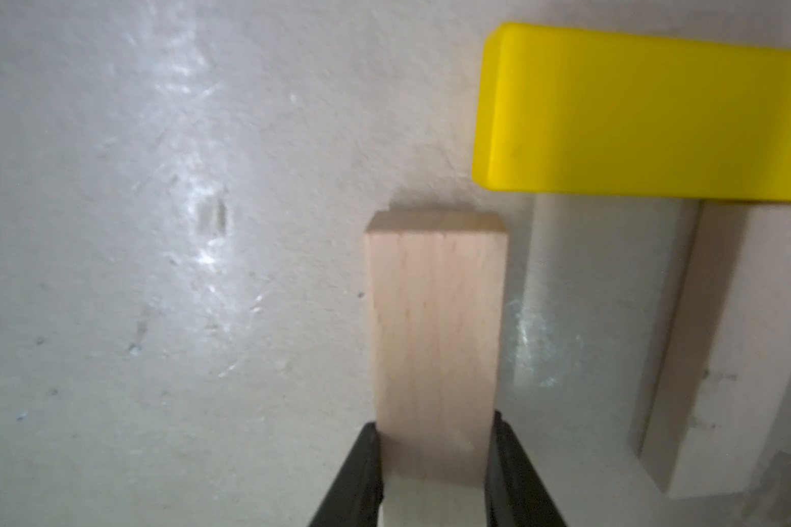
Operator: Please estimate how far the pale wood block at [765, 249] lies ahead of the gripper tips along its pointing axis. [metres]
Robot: 0.015 metres
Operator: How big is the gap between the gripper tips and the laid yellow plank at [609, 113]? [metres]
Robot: 0.089 metres
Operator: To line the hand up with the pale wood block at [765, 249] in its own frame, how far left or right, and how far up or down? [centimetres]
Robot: right by 8.1 centimetres / up by 5.1 centimetres
